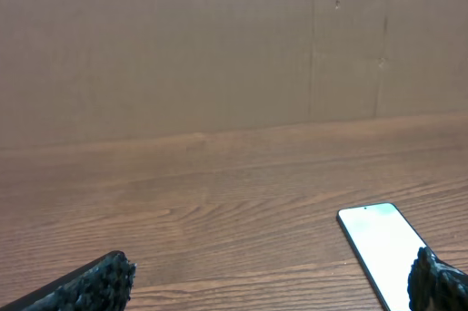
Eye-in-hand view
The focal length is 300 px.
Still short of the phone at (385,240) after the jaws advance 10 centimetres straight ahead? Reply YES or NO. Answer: YES.
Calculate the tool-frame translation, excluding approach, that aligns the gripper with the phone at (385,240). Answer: The in-plane displacement from the gripper axis to the phone at (385,240) amounts to 4.8 inches right and 5.7 inches down.
